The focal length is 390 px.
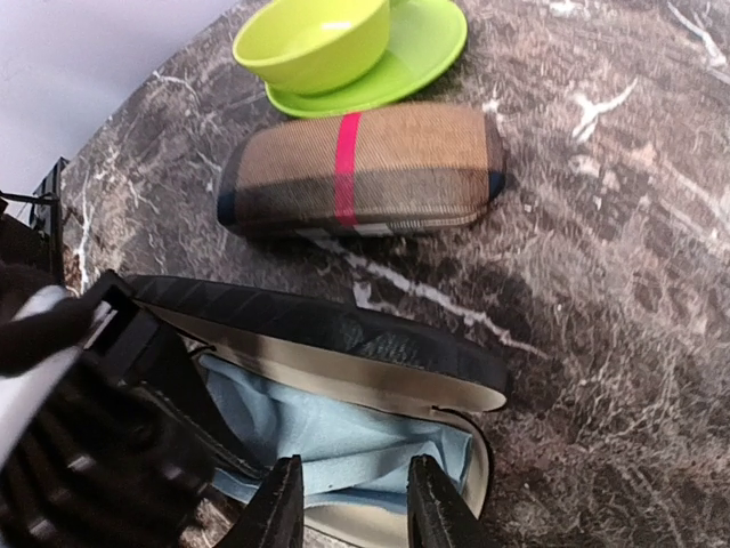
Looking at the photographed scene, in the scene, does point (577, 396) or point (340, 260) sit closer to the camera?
point (577, 396)

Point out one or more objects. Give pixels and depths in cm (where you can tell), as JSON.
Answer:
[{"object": "green bowl", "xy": [314, 46]}, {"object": "plate", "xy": [427, 46], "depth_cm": 23.2}, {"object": "open case", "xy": [456, 383]}, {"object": "blue cloth", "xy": [331, 440], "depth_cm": 15.4}]

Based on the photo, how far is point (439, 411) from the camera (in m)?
0.138

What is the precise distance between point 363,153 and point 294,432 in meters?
0.128

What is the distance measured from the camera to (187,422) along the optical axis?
121 millimetres

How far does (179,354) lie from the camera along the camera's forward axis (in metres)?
0.122

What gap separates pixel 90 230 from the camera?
316mm

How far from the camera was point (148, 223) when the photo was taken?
0.908 ft

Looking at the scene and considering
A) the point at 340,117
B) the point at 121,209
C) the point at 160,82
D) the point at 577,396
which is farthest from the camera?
the point at 160,82

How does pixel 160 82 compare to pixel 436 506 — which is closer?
pixel 436 506

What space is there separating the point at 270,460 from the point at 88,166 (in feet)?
1.384

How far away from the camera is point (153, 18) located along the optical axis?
0.410 m

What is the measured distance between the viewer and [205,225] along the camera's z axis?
0.248 meters

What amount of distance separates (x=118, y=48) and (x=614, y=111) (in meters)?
0.573

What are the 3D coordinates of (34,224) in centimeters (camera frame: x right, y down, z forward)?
(-38.3, -6.0, 35.8)

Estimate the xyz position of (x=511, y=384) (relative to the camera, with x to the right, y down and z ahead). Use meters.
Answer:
(0.063, 0.044, 0.144)

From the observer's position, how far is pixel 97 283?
0.360 feet

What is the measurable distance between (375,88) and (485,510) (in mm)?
239
